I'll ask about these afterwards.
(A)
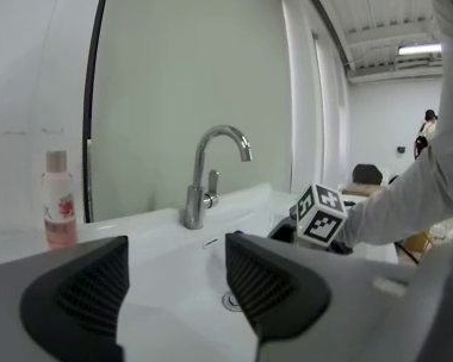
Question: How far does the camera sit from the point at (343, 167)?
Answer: 280.5 cm

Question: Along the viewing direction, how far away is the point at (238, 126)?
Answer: 86.4 cm

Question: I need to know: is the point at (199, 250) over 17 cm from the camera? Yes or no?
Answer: yes

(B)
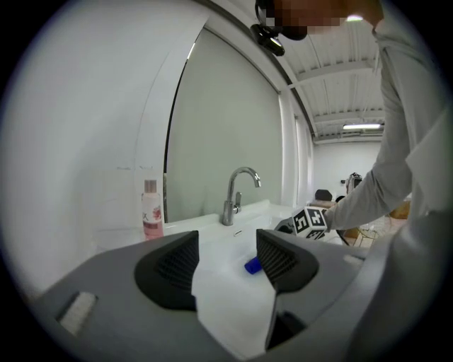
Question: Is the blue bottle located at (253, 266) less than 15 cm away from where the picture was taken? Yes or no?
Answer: no

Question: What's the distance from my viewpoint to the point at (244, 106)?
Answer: 83.2 cm

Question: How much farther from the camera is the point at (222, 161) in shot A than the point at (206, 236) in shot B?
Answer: 44.0 cm

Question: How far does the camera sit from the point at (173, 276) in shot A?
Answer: 35.3 cm

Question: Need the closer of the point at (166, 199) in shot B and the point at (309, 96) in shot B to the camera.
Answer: the point at (166, 199) in shot B

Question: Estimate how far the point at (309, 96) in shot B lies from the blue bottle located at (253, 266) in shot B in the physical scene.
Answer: 304.3 cm

